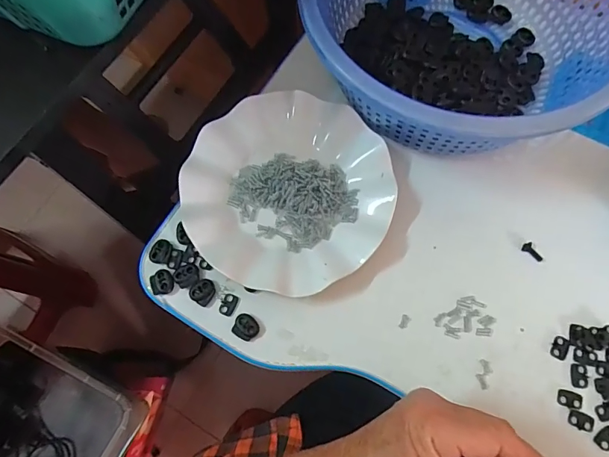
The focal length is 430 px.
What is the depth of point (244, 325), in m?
0.35
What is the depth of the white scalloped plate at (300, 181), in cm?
37.8
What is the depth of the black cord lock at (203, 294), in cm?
36.2
